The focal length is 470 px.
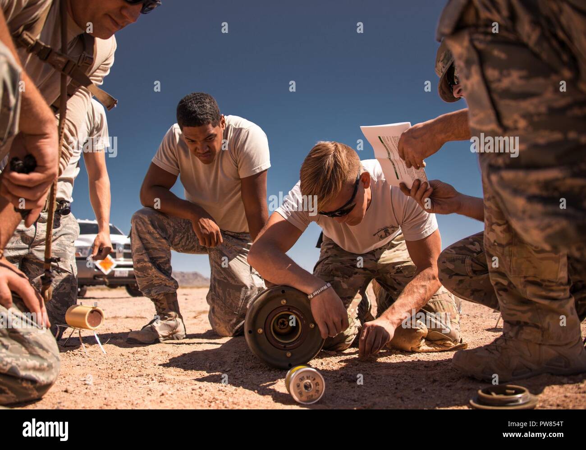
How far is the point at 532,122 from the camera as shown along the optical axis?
1.51m

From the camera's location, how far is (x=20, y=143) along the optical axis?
6.98ft

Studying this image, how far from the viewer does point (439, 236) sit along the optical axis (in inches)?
134

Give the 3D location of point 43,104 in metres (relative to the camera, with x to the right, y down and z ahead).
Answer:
(-1.05, -0.51, 1.99)

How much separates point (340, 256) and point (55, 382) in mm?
2163

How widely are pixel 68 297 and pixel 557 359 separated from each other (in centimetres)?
369

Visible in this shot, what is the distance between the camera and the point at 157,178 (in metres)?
4.61

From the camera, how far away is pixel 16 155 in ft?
6.76

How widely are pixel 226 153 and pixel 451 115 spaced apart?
264 cm

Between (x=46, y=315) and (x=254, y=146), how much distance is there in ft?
8.90

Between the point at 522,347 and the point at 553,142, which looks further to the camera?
the point at 522,347

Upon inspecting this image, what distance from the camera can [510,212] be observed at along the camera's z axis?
159 centimetres

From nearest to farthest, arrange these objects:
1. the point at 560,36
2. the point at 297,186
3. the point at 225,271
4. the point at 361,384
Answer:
the point at 560,36 < the point at 361,384 < the point at 297,186 < the point at 225,271

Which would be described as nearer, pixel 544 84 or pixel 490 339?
pixel 544 84

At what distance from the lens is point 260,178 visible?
14.8 ft

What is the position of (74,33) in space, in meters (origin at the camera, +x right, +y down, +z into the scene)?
(-1.23, -1.08, 2.67)

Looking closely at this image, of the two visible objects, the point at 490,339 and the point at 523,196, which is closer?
the point at 523,196

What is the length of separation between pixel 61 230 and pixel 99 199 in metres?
0.41

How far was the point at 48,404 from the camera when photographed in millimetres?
2107

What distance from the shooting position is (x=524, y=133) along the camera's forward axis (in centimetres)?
153

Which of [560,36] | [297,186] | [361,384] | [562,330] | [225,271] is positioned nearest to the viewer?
[560,36]

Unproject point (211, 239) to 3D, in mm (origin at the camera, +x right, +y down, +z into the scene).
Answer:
(-744, 129, 4305)

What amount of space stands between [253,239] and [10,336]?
2552 mm
